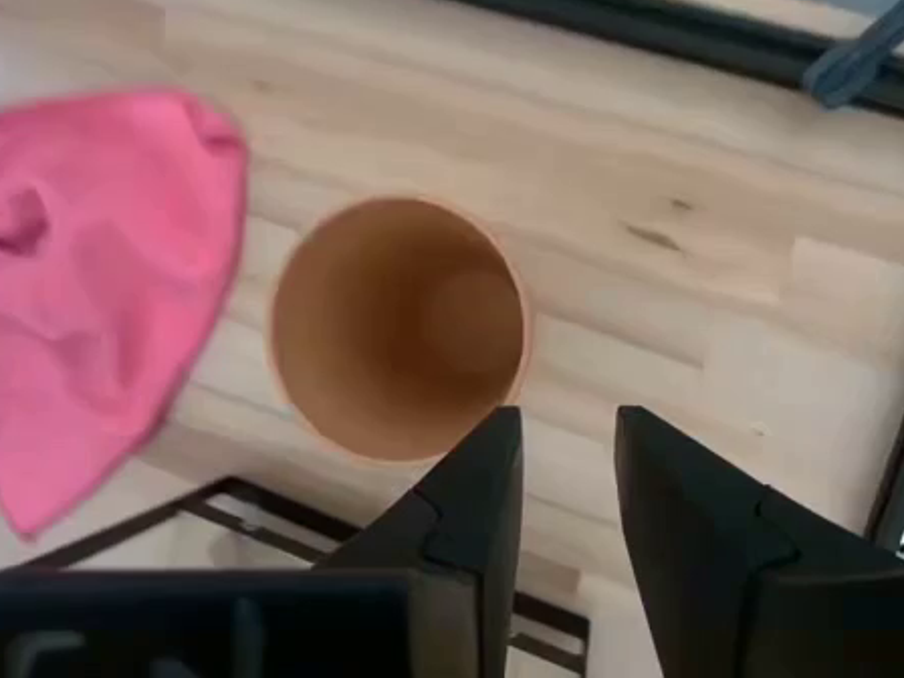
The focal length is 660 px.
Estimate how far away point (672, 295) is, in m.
0.317
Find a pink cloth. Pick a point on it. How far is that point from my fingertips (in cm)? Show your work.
Where the fingertips would meet: pixel (579, 432), depth ≈ 10.9 cm
Pink cloth: pixel (61, 216), depth ≈ 31.6 cm
Ahead = object depth − fingertip depth = 31.6 − 10.9 = 20.7 cm
Right of the fingertips ≈ -23.2 cm
Down from the fingertips ≈ -6.9 cm
Distance = √(ahead² + right² + down²) = √(20.7² + (-23.2)² + (-6.9)²) = 31.8 cm
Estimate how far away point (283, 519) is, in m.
0.326
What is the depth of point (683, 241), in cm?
31.6
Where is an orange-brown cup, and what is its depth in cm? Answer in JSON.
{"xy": [402, 307], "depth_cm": 30.5}
